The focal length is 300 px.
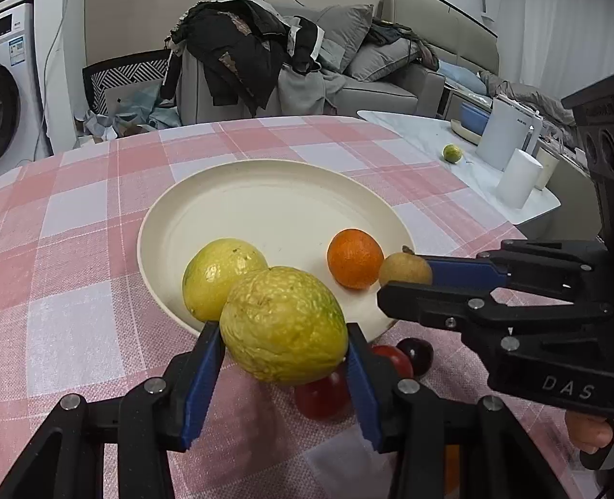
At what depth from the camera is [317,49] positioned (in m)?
1.035

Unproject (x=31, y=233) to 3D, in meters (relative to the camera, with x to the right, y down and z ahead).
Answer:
(-0.251, -0.016, 0.184)

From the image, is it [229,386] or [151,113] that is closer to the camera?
[229,386]

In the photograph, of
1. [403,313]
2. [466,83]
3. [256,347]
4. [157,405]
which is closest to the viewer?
[157,405]

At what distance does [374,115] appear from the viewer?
2.789ft

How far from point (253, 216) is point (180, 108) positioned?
1.298 meters

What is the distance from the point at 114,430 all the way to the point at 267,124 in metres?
0.421

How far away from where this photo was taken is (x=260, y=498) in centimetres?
10.1

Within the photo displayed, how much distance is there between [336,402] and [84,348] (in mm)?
147

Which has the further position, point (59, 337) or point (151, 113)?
point (151, 113)

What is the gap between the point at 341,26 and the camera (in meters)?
1.162

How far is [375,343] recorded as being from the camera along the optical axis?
17.7 cm

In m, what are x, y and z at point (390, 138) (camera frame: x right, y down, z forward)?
(0.141, -0.184, 0.456)

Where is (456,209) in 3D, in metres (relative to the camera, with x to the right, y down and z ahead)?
(0.178, -0.047, 0.320)

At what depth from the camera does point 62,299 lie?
0.498 ft

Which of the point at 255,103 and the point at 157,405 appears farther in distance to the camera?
the point at 255,103

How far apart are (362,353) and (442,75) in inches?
70.61

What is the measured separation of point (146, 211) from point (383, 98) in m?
1.347

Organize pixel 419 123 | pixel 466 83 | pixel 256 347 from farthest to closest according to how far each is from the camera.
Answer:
pixel 466 83 > pixel 419 123 > pixel 256 347

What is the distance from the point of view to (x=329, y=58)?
1.124 meters

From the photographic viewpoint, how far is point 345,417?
13.9 centimetres

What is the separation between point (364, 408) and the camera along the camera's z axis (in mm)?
81

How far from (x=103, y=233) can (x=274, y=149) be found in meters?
0.222
